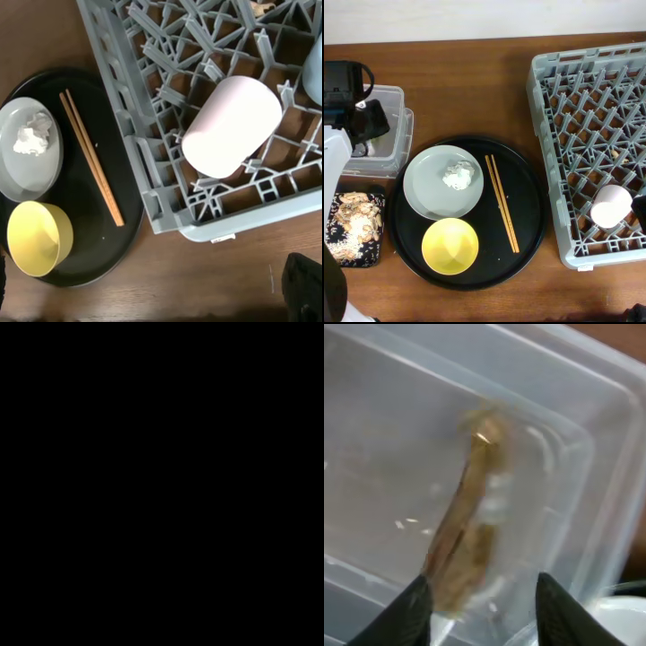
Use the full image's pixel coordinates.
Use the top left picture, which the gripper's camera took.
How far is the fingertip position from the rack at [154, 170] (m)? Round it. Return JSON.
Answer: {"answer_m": 0.24}
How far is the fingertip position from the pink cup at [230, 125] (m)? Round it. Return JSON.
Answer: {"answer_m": 0.20}
